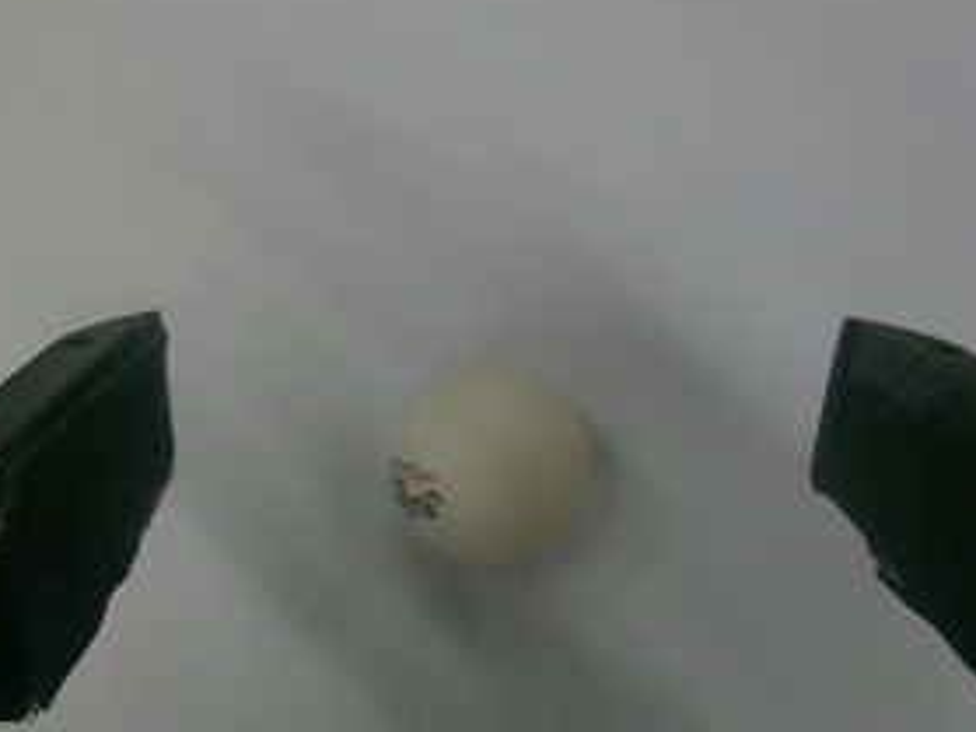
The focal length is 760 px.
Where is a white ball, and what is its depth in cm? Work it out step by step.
Pixel: (491, 464)
Edges: (461, 560), (523, 374)
Size in the image = sqrt((523 - 461)^2 + (560 - 374)^2) = 196 px
True size ≈ 3.7 cm
Distance = focal length * true size / size in the image = 760 * 3.7 / 196 = 14.3 cm
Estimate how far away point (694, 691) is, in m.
0.16
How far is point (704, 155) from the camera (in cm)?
21.3
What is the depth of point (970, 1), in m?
0.24
